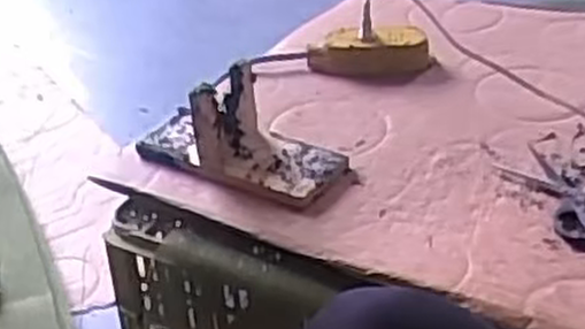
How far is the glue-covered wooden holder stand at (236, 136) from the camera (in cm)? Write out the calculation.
Opposite edges: (190, 92), (308, 208)
True size ≈ 15.6 cm
Apparent size = √((308 - 190)² + (208 - 92)²) = 165 px
Focal length ≈ 920 px
Distance from the camera = focal length · true size / apparent size = 920 · 15.6 / 165 = 87.0 cm
